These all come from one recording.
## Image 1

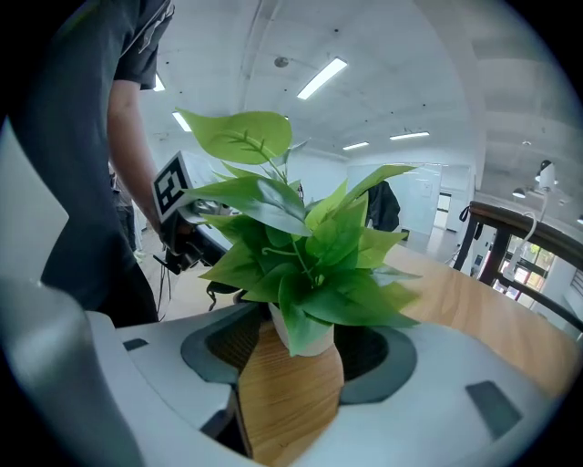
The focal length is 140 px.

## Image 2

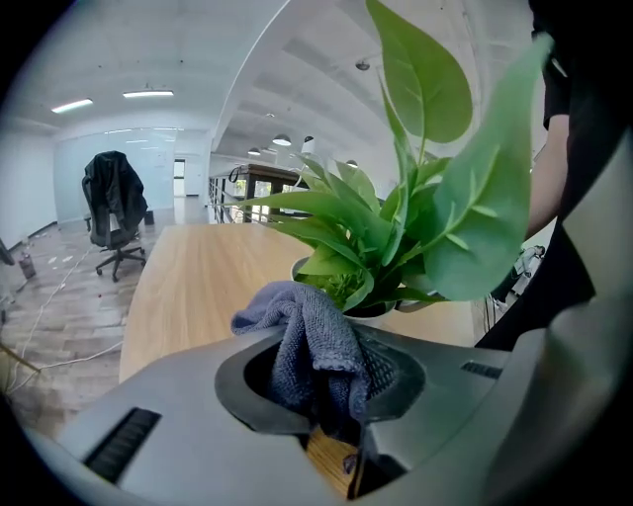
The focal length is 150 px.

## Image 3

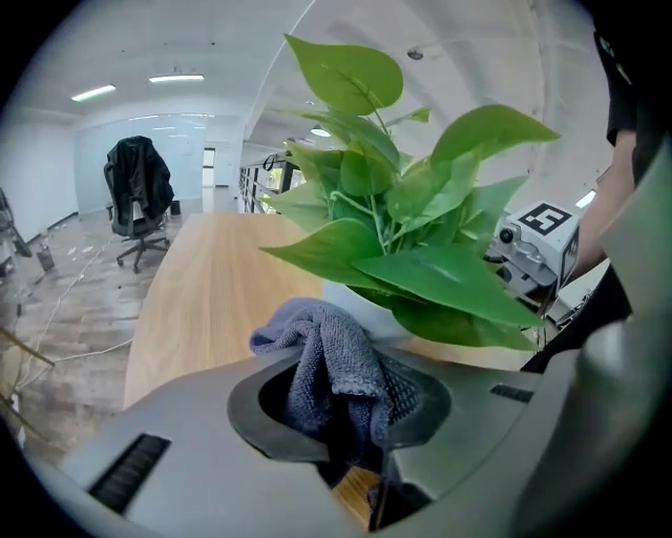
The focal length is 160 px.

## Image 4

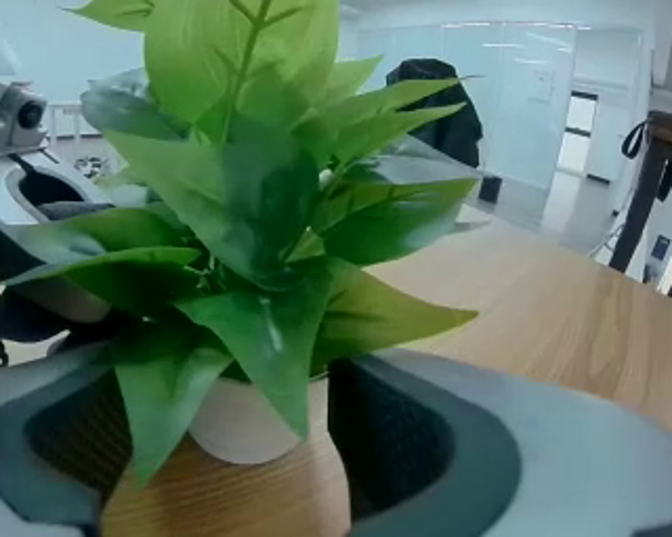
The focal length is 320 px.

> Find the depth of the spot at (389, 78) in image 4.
1.64 m
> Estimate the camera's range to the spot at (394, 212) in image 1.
1.46 m
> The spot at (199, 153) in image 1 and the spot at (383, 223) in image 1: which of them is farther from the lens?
The spot at (199, 153) in image 1
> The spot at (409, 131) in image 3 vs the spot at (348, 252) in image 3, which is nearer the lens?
The spot at (348, 252) in image 3
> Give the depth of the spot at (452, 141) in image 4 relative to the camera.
1.61 m
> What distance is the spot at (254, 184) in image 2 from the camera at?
0.67 m
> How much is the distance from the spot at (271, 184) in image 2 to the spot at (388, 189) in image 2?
6.23 m
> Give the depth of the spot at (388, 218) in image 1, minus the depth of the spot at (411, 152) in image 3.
-3.25 m
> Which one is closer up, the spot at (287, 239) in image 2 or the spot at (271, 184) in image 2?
The spot at (287, 239) in image 2
